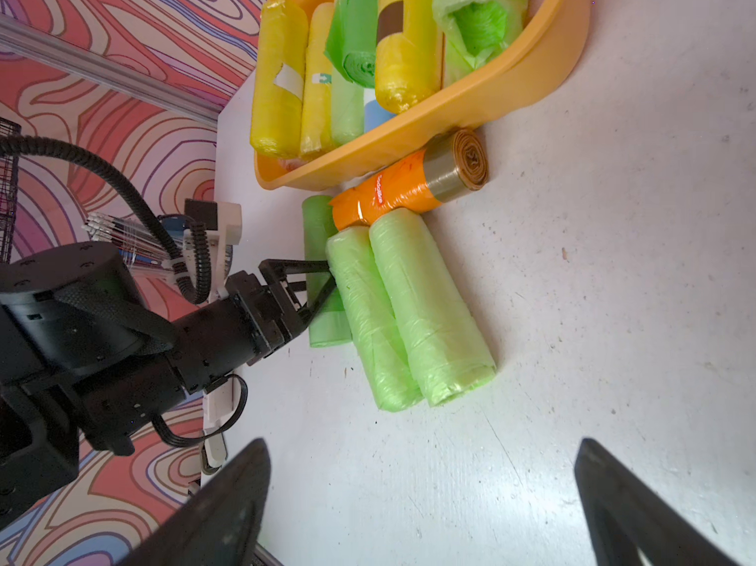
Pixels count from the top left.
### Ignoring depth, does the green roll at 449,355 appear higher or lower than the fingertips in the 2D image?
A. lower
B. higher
B. higher

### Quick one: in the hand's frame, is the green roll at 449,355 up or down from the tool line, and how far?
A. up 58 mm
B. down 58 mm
B. down 58 mm

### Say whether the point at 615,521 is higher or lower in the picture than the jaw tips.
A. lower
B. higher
A. lower

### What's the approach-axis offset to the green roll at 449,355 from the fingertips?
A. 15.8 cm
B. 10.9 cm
B. 10.9 cm

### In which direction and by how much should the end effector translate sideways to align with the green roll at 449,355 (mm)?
Right 17 mm

